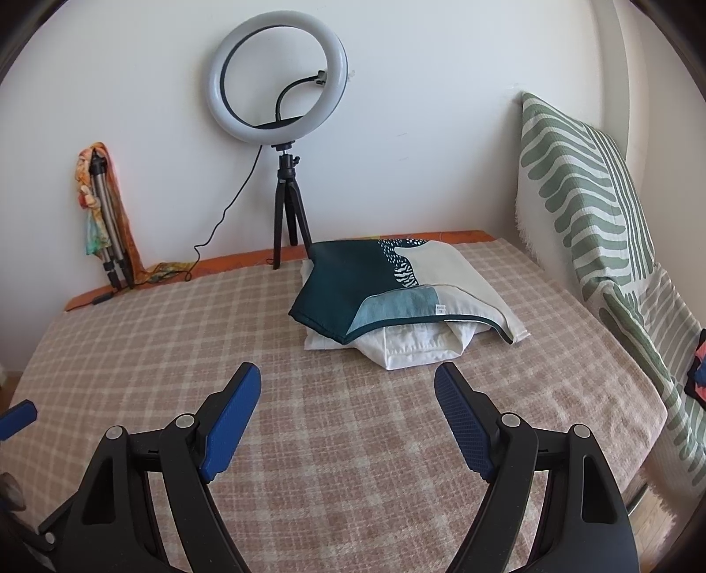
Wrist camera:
Find a checked blanket. Give the pixel, then the depth in mm. Format: JSON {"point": [176, 330], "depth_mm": 352}
How far apart are the spot at column 426, row 374 and the spot at column 206, row 201 in real space, point to point? Give it in mm. Format: JSON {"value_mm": 502}
